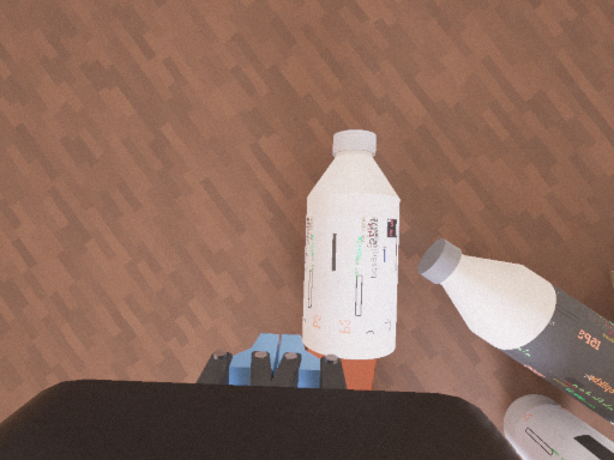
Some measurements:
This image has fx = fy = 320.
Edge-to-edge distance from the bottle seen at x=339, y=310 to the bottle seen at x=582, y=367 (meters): 0.017
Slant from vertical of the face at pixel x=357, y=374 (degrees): 90
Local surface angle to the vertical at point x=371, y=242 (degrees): 73
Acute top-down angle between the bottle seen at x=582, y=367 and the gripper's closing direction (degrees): 31
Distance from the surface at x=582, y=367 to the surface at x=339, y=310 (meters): 0.153
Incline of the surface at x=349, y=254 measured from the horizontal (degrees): 7
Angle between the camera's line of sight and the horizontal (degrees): 88
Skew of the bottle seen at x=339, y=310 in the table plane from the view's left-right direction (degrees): 88
